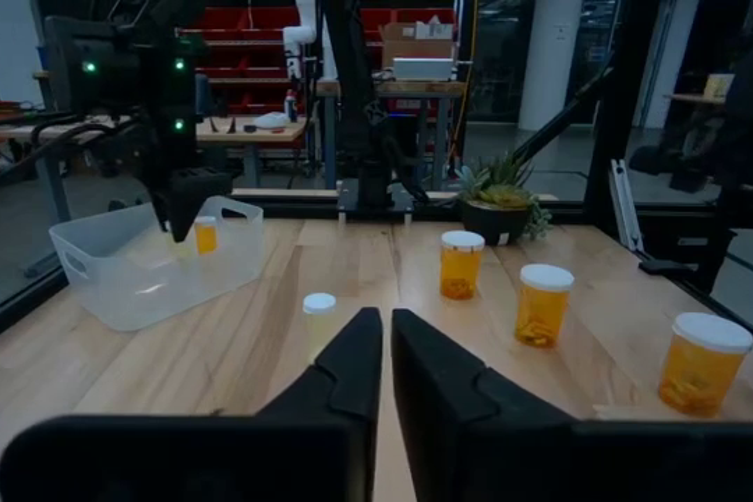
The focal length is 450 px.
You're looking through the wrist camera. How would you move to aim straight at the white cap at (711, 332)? Right: 252 mm, down: 109 mm.
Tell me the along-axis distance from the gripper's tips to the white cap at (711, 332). 190 mm.
